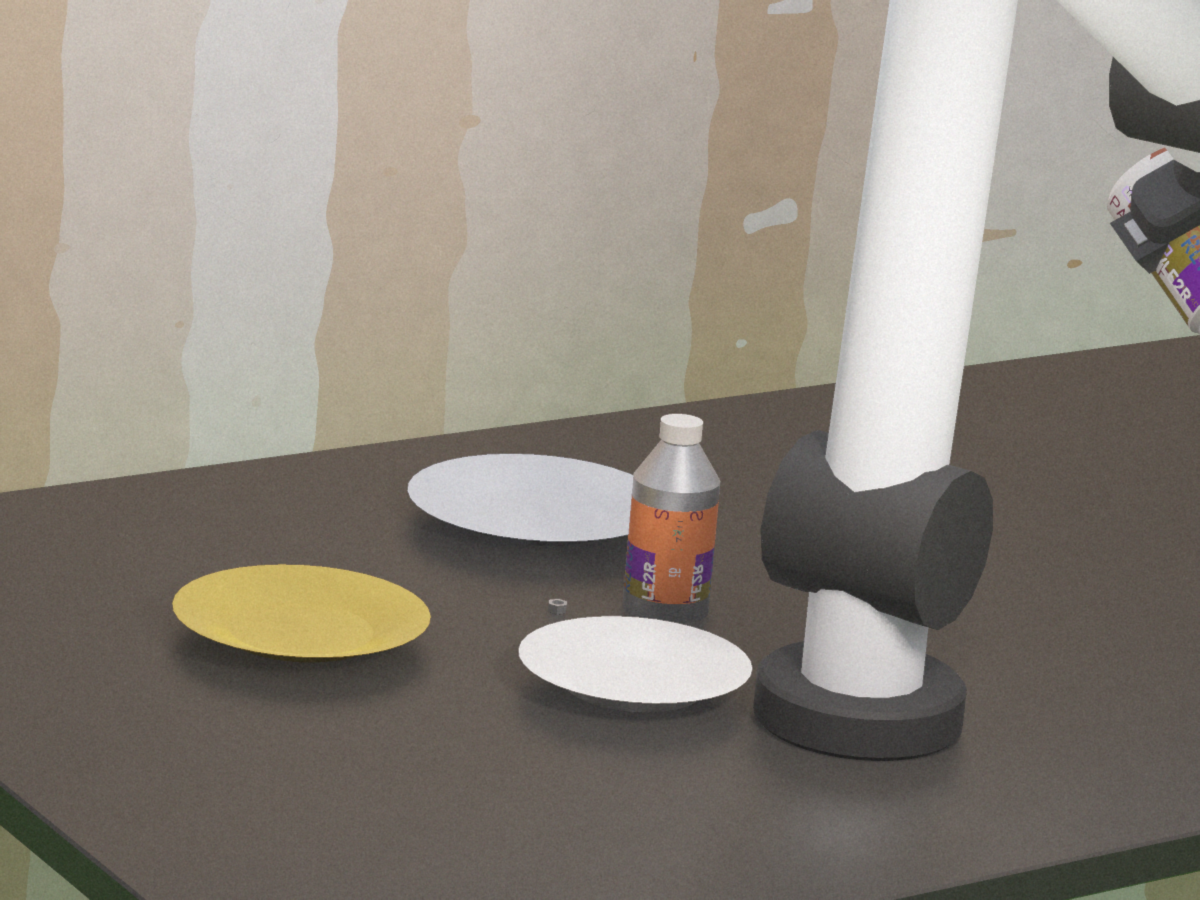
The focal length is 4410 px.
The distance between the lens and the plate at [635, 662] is 10 feet.
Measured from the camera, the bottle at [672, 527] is 10 feet away.
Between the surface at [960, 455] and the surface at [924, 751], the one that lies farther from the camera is the surface at [960, 455].
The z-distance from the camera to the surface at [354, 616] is 10 feet.
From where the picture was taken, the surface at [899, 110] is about 9 feet away.
